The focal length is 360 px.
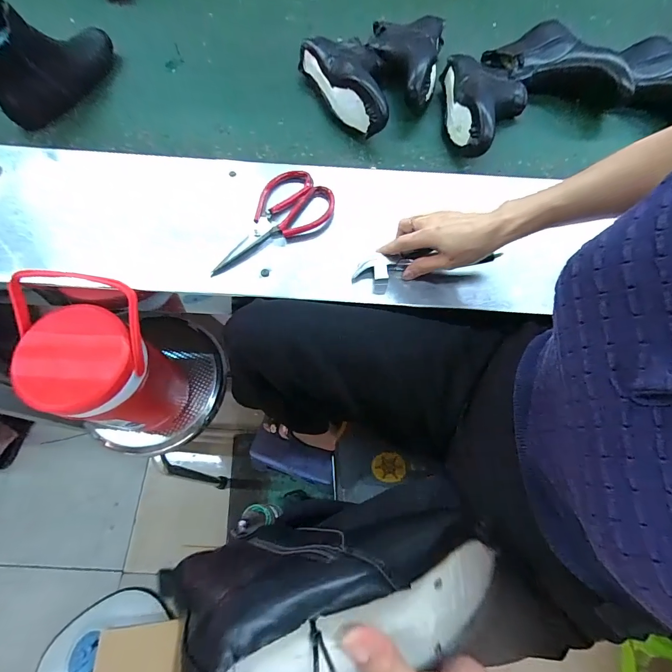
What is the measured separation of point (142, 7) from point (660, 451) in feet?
3.435

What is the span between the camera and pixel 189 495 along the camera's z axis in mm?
1168

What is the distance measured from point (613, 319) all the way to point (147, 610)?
1213 millimetres

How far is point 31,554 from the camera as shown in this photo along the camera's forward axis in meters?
1.000

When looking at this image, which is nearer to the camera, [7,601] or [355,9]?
[355,9]

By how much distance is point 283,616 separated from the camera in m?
0.193

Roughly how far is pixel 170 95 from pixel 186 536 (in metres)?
1.166

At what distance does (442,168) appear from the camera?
59.3 centimetres

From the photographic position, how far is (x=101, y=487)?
1.081 metres

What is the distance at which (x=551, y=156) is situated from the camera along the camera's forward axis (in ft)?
2.018

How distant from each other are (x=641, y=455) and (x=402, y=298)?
1.067ft

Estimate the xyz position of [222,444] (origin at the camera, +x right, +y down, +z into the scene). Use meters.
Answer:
(-0.359, 0.343, 1.127)

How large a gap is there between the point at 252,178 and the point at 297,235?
0.138 meters

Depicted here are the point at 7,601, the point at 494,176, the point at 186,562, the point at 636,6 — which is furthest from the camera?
the point at 7,601

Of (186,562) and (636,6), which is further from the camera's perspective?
(636,6)

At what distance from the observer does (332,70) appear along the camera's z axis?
0.587m

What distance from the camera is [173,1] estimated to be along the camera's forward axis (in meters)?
0.721

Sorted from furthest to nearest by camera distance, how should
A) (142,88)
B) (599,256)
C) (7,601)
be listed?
(7,601) > (142,88) > (599,256)

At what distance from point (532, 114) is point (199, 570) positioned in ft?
2.747

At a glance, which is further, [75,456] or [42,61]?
[75,456]

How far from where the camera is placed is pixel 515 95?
0.615 metres

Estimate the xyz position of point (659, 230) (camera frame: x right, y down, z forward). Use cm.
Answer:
(15.9, -5.2, 17.6)

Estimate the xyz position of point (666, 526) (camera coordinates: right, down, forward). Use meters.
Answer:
(0.144, 0.083, 0.155)
